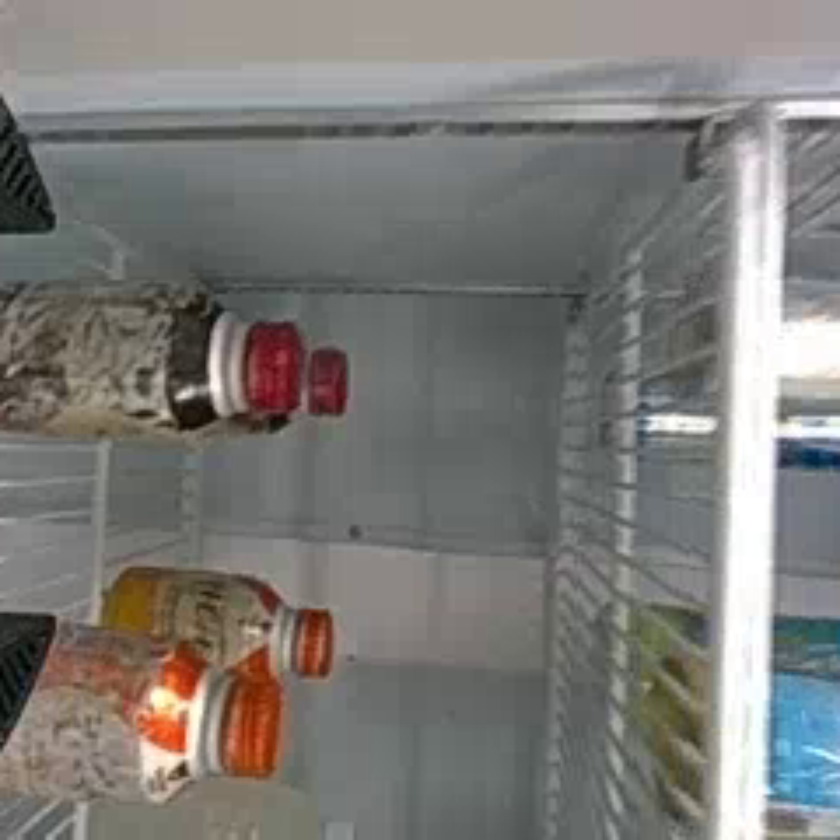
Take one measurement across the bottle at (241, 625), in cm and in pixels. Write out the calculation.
Physical size ≈ 12.7 cm
Endpoints: (118, 584), (330, 655)
Size in pixels = √((330 - 118)² + (655 - 584)²) = 224 px
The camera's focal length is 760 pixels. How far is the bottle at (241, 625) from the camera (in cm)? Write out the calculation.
Distance = focal length · physical size / size in pixels = 760 · 12.7 / 224 = 43.1 cm
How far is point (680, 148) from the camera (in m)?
0.282
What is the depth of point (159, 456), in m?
0.573
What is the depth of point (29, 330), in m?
0.296
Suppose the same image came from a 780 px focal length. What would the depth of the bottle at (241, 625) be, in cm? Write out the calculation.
Distance = focal length · physical size / size in pixels = 780 · 12.7 / 224 = 44.2 cm
